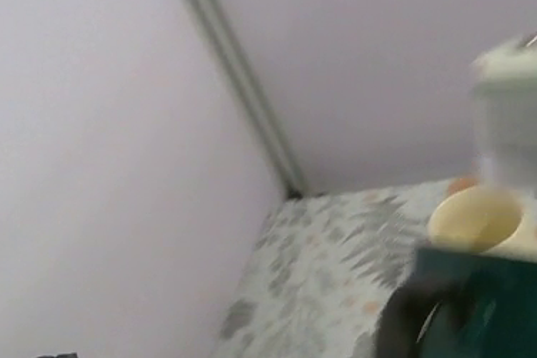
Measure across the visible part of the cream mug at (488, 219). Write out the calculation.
True size ≈ 10.1 cm
Edges: (433, 212), (533, 226)
Size in the image = √((533 − 433)² + (226 − 212)²) = 101 px
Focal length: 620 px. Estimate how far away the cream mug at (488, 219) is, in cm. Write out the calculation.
Distance from the camera = focal length × true size / size in the image = 620 × 10.1 / 101 = 62.0 cm
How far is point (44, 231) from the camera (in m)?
0.50
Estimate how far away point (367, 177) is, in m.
0.88
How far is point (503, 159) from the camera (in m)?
0.14
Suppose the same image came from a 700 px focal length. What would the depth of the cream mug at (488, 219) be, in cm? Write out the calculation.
Distance from the camera = focal length × true size / size in the image = 700 × 10.1 / 101 = 70.0 cm
